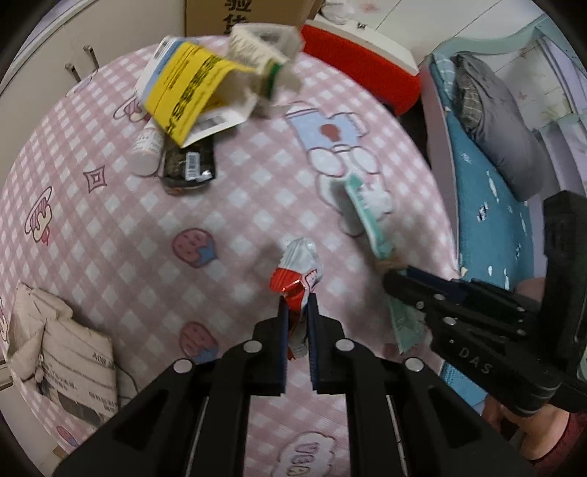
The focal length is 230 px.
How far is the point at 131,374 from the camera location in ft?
0.369

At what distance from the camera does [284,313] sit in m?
0.101

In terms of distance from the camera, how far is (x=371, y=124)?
204 mm

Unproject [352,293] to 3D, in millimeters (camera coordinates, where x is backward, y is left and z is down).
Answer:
(-169, -44, 37)

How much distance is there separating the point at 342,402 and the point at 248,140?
0.749 feet

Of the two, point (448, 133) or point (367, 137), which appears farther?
point (448, 133)

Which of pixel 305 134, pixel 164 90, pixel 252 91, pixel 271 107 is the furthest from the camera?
pixel 305 134

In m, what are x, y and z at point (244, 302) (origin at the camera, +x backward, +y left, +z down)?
(-0.146, 0.034, 0.038)

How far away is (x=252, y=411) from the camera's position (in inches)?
5.25

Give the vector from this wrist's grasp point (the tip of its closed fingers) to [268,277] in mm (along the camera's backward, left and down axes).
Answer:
(-23, 19, -13)

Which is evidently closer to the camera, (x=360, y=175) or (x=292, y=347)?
(x=292, y=347)

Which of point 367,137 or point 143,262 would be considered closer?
point 143,262

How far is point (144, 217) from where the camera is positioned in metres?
0.134

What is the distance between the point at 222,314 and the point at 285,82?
0.157m

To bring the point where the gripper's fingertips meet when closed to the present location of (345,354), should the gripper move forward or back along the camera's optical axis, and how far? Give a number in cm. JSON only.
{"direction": "back", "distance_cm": 5.7}

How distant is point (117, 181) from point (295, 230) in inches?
5.80

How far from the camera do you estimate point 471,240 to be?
2.121 feet

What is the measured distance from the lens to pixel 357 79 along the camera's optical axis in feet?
3.259

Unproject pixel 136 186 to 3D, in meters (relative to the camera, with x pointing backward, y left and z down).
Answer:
(-0.134, 0.119, -0.044)

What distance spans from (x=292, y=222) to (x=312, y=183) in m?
0.037

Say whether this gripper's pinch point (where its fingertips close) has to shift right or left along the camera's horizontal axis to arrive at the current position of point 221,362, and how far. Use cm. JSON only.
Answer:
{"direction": "left", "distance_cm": 2.6}

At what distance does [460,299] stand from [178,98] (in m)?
0.231

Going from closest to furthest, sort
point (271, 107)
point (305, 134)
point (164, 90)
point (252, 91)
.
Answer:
point (164, 90) → point (252, 91) → point (271, 107) → point (305, 134)

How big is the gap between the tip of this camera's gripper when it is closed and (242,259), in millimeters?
48

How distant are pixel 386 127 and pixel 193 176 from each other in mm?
203

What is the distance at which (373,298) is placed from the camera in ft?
0.568

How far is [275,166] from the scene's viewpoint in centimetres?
16.7
